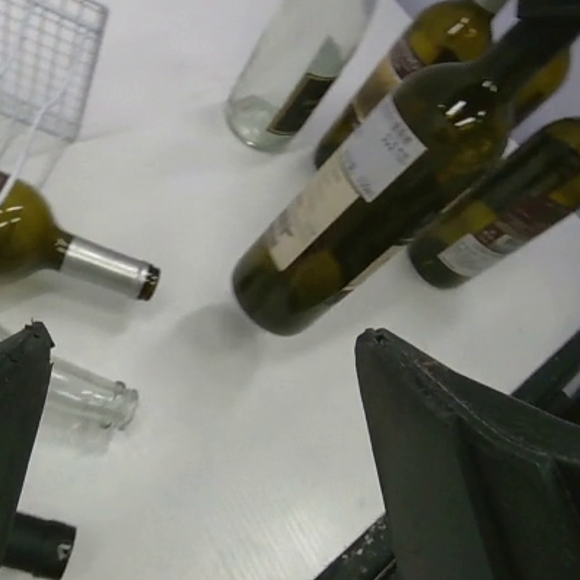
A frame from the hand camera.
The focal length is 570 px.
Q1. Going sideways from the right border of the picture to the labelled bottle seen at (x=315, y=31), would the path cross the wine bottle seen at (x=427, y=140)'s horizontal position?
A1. yes

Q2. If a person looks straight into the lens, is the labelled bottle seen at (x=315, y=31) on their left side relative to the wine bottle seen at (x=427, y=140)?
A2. no

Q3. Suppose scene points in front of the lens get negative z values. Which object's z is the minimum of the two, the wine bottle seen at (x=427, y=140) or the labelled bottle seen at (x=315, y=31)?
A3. the labelled bottle

